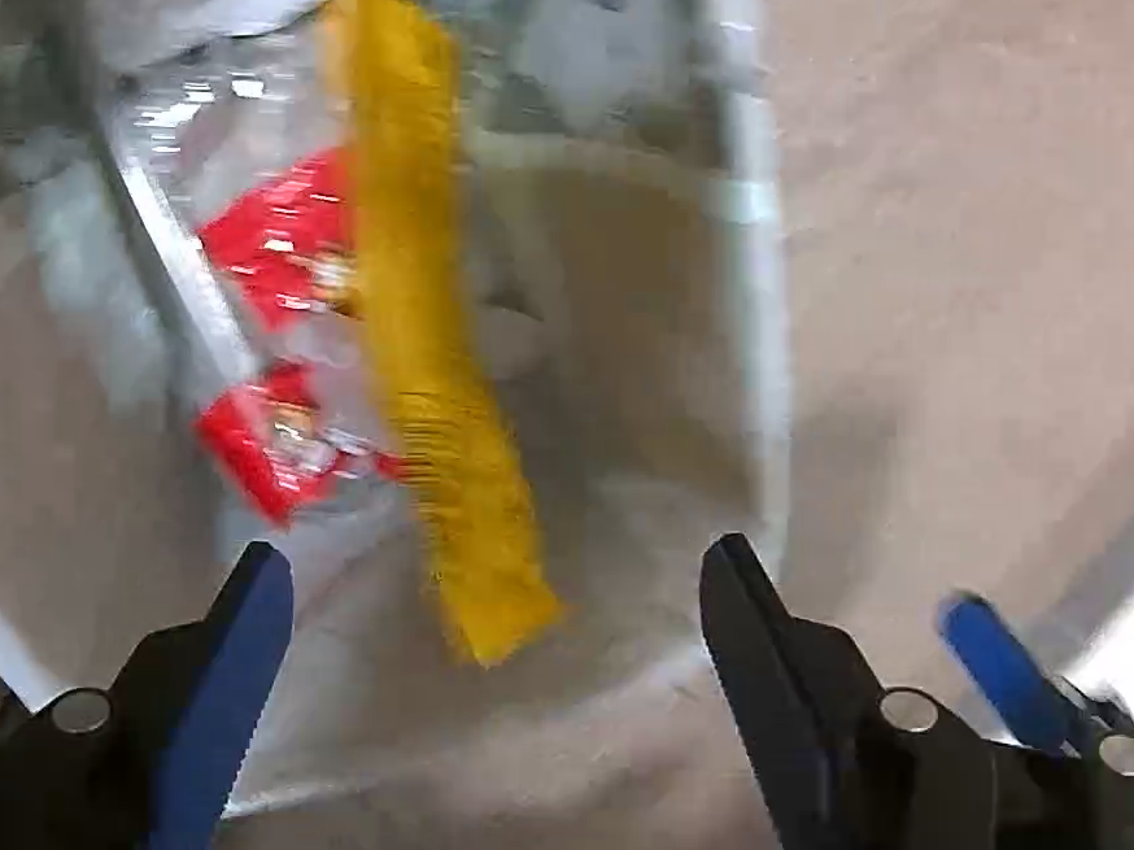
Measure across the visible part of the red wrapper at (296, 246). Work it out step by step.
True span ~ 5.2 cm
Opposite edges: (261, 185), (334, 310)
Apparent span = sqrt((334 - 261)**2 + (310 - 185)**2) = 145 px
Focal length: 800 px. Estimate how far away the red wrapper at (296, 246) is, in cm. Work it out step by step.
Distance from the camera = focal length * true span / apparent span = 800 * 5.2 / 145 = 28.7 cm
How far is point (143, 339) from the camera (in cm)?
27.0
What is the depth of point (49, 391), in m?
0.21
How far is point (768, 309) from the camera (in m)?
0.15
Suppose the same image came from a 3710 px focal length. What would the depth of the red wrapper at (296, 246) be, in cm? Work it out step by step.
Distance from the camera = focal length * true span / apparent span = 3710 * 5.2 / 145 = 133.0 cm
